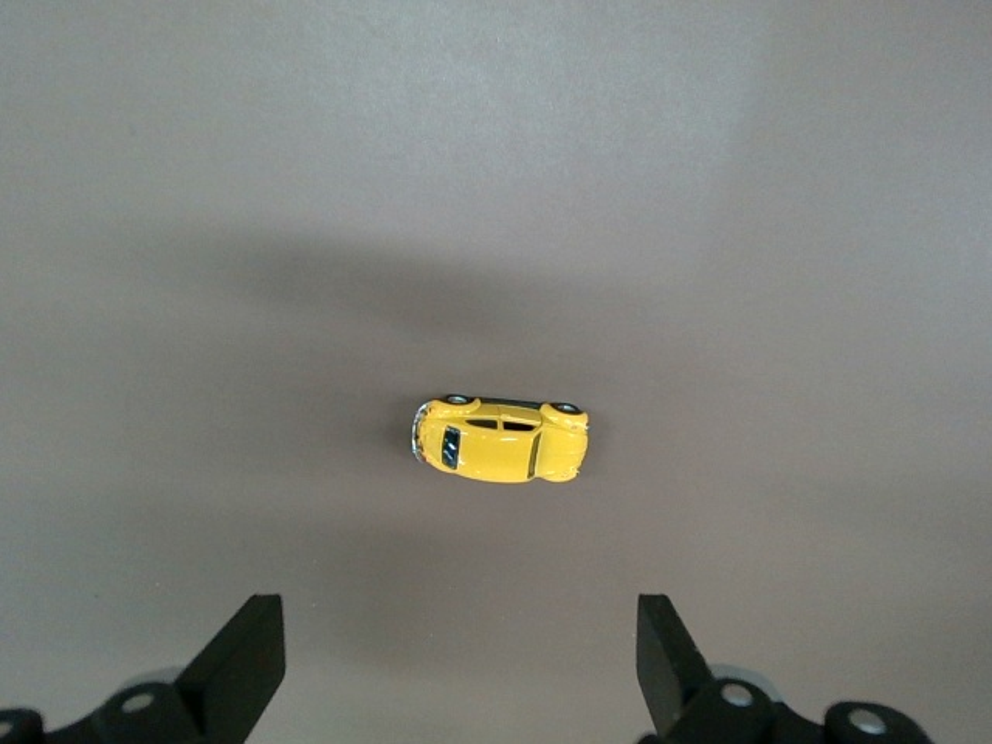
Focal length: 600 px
<question>What length does the yellow car have?</question>
<answer>10.8 cm</answer>
<question>Edge to edge, how wide is the yellow car?</question>
<answer>5.0 cm</answer>
<question>Could you estimate how far the yellow car is from the camera?</question>
<answer>35.2 cm</answer>
